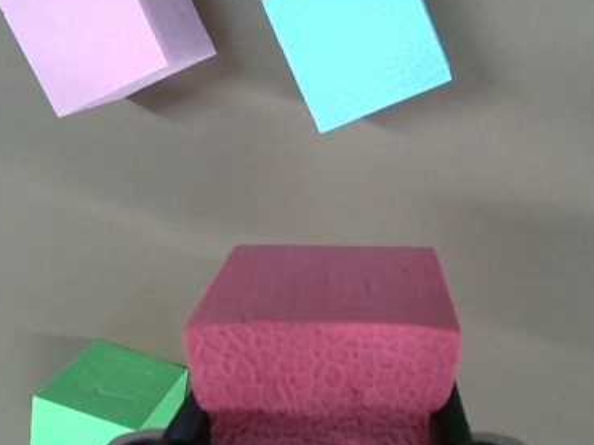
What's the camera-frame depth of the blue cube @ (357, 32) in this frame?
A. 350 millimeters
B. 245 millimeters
B. 245 millimeters
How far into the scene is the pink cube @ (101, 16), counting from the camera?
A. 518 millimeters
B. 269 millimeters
B. 269 millimeters
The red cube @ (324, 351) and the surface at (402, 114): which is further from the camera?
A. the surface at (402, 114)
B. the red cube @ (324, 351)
A. the surface at (402, 114)
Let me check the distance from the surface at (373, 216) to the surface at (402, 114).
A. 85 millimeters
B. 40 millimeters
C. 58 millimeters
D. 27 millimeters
C. 58 millimeters
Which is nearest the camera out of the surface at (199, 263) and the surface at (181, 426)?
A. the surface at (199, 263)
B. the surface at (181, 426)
B. the surface at (181, 426)
